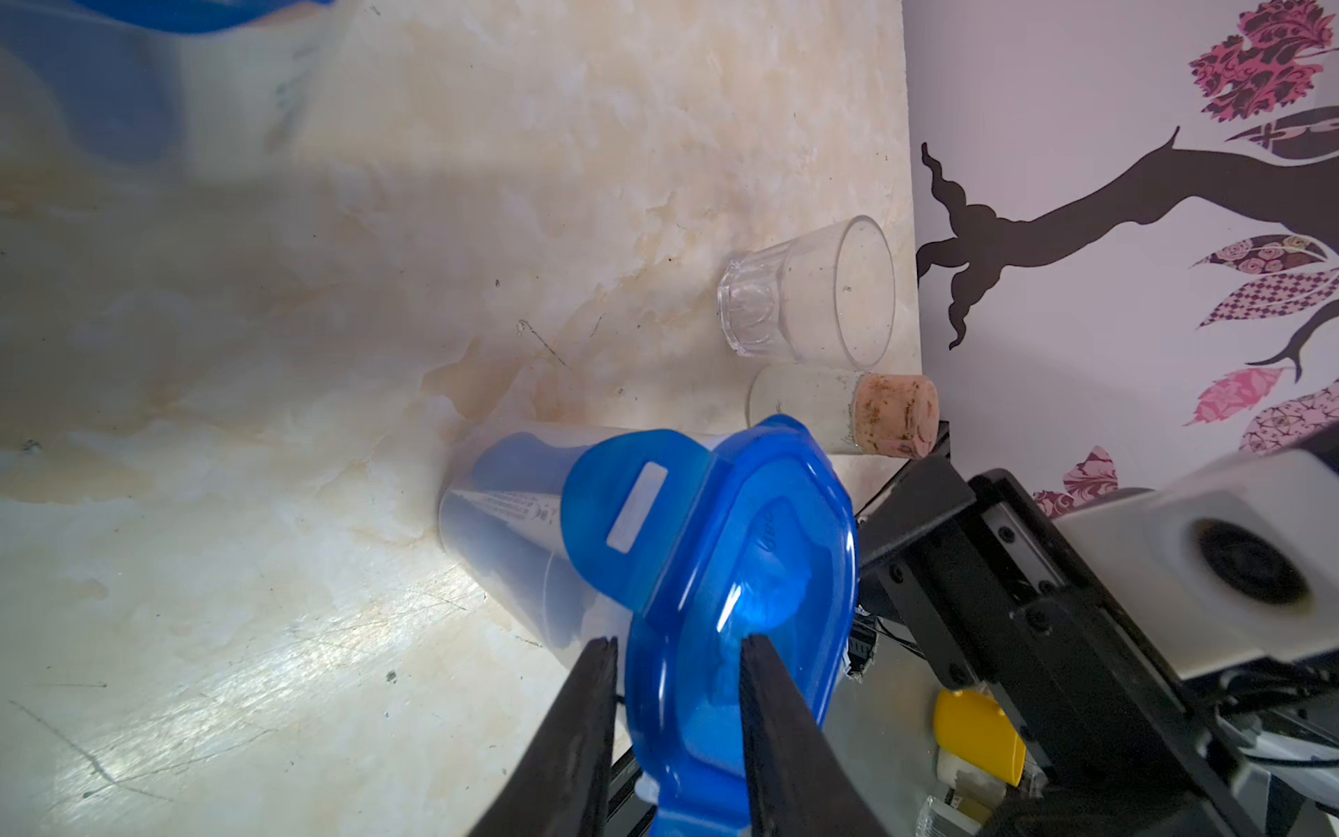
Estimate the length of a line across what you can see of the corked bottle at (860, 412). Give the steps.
Real size ~ 12.1 cm
Edge pixels: (748, 403), (938, 419)
Size in the image = sqrt((938 - 748)**2 + (419 - 403)**2) = 191 px
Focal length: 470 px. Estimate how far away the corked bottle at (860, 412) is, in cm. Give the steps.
Distance = focal length * real size / size in the image = 470 * 12.1 / 191 = 29.8 cm
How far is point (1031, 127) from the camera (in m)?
0.548
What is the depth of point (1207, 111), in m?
0.455
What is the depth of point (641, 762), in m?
0.093
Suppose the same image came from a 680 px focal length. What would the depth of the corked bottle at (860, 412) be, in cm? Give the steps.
Distance = focal length * real size / size in the image = 680 * 12.1 / 191 = 43.1 cm
